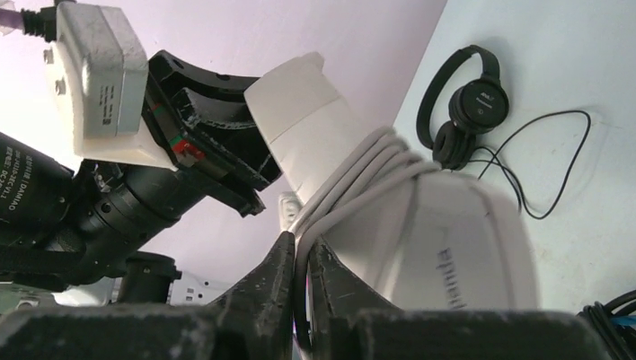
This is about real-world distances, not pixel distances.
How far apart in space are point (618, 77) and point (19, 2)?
31.43 inches

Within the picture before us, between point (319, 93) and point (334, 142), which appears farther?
point (319, 93)

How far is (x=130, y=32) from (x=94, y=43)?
0.057 feet

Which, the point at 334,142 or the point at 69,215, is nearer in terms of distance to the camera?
the point at 334,142

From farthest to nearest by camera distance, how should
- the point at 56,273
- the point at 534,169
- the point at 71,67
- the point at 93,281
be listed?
1. the point at 534,169
2. the point at 93,281
3. the point at 56,273
4. the point at 71,67

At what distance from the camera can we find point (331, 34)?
0.732 m

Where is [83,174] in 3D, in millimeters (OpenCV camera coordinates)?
(-140, -3, 225)

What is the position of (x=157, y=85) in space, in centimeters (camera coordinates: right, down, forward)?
(-8.2, -4.8, 19.6)

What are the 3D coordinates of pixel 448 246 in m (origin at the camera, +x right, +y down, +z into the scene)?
(0.048, 0.025, 0.144)

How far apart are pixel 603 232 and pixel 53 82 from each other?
444mm

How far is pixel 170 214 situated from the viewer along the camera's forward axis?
0.771ft

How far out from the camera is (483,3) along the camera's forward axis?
60.3 centimetres

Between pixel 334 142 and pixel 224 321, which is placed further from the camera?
pixel 334 142

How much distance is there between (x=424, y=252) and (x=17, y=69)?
0.759 meters

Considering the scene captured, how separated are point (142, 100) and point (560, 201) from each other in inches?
16.62

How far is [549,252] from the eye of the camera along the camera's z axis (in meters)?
0.413

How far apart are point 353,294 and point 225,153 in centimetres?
15.0

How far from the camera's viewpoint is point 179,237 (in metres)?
0.799

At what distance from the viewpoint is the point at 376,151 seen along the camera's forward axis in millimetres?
148

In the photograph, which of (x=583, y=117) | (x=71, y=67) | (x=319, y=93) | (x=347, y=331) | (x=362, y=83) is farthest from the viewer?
(x=362, y=83)

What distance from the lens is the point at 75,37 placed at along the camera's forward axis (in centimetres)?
13.8

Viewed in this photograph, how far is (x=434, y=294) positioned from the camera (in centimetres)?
14.1

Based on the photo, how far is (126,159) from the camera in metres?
0.169
